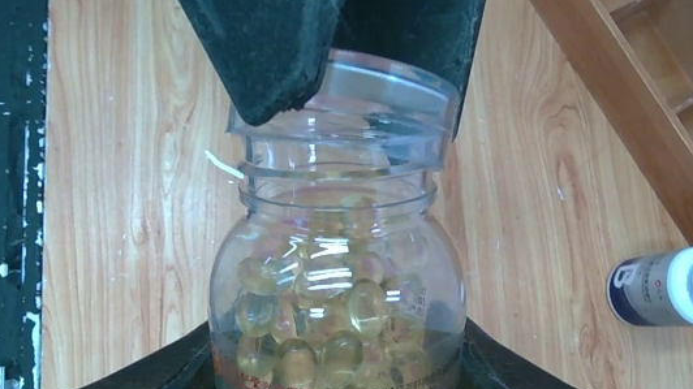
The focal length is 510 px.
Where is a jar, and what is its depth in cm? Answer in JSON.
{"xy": [339, 297], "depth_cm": 8.4}
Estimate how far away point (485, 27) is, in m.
0.390
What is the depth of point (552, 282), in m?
0.367
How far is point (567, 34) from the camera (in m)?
0.387
